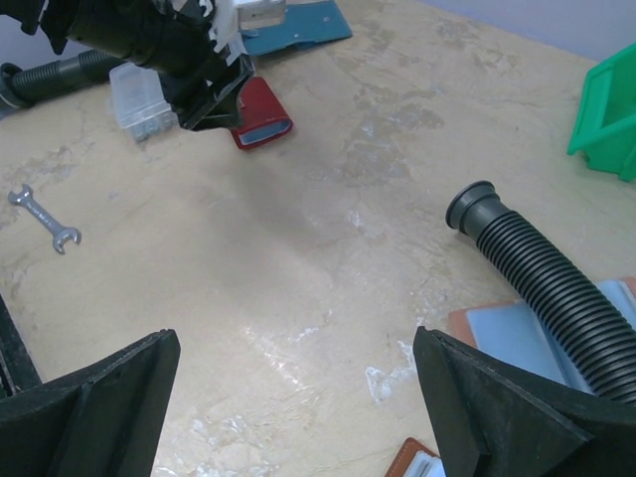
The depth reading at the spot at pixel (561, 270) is 33.8 cm.
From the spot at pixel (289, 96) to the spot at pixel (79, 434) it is 56.7 cm.
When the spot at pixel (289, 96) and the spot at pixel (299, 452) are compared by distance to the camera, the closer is the spot at pixel (299, 452).
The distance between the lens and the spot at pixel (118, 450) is 9.7 cm.
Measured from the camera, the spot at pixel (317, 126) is 55.6 cm away.
